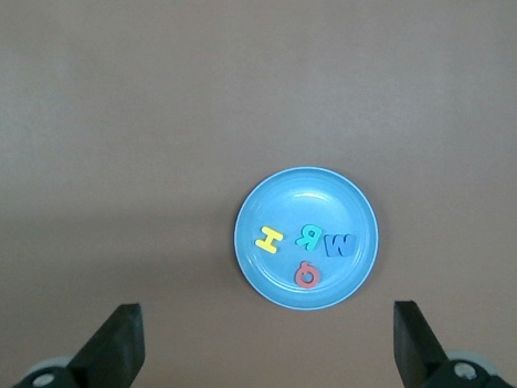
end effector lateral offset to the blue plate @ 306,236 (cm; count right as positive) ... +2.8
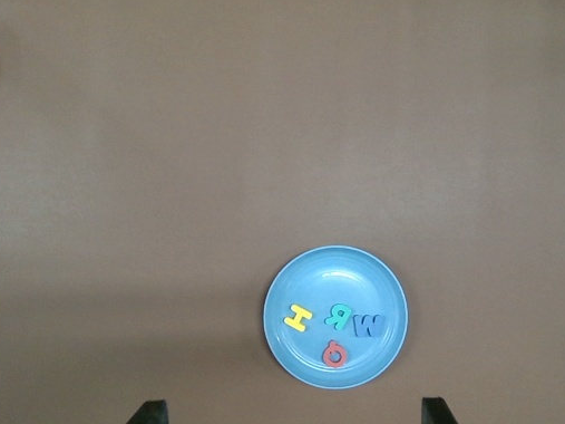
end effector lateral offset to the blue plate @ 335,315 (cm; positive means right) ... +3.1
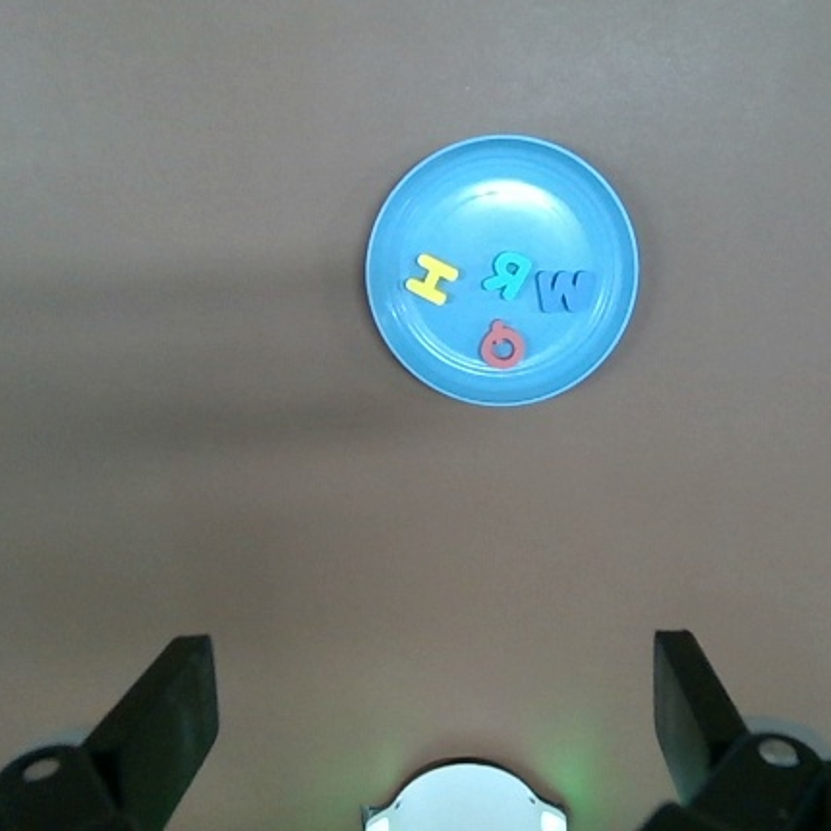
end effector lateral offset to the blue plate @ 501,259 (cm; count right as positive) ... +2.6
